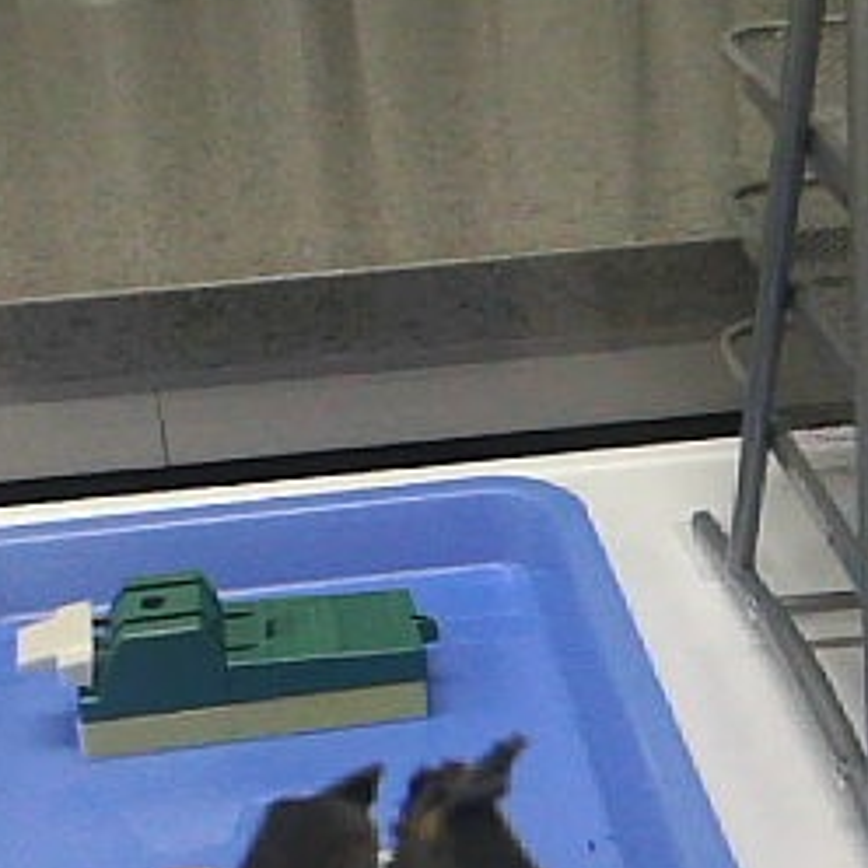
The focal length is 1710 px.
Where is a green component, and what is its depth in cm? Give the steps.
Position in the image: (306, 659)
Opposite edges: (94, 669), (435, 631)
Apparent size = sqrt((435 - 94)^2 + (669 - 631)^2) = 343 px
Actual size: about 11.8 cm
Depth = focal length * actual size / apparent size = 1710 * 11.8 / 343 = 58.8 cm
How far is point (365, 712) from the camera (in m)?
0.587
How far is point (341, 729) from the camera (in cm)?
58.8
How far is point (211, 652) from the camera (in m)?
0.572
